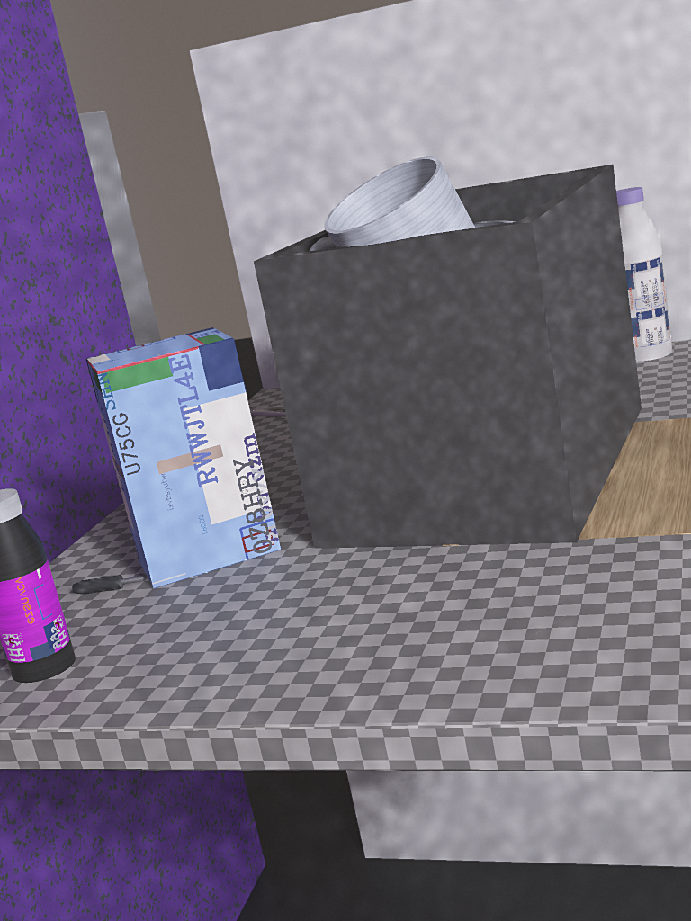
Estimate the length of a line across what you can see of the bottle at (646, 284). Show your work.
Physical size ≈ 17.7 cm
Edges: (635, 187), (655, 358)
Size in the image = √((655 − 635)² + (358 − 187)²) = 172 px
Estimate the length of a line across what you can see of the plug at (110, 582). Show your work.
Physical size ≈ 5.6 cm
Edges: (72, 588), (144, 578)
Size in the image = √((144 − 72)² + (588 − 578)²) = 73 px
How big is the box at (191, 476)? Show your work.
Physical size ≈ 17.6 cm
Edges: (158, 341), (215, 569)
Size in the image = √((215 − 158)² + (569 − 341)²) = 235 px
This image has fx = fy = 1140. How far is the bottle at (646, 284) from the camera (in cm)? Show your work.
Depth = focal length × physical size ÷ size in the image = 1140 × 17.7 ÷ 172 = 117.3 cm
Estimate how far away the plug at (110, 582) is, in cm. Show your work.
Depth = focal length × physical size ÷ size in the image = 1140 × 5.6 ÷ 73 = 87.5 cm
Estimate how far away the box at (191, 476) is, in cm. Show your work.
Depth = focal length × physical size ÷ size in the image = 1140 × 17.6 ÷ 235 = 85.4 cm
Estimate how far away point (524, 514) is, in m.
0.788
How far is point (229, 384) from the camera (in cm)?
83.0
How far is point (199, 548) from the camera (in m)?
0.851
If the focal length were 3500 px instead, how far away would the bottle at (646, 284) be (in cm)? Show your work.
Depth = focal length × physical size ÷ size in the image = 3500 × 17.7 ÷ 172 = 360.2 cm
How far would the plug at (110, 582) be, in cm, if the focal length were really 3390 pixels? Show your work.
Depth = focal length × physical size ÷ size in the image = 3390 × 5.6 ÷ 73 = 260.1 cm
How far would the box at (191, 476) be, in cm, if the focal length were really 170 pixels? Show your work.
Depth = focal length × physical size ÷ size in the image = 170 × 17.6 ÷ 235 = 12.7 cm
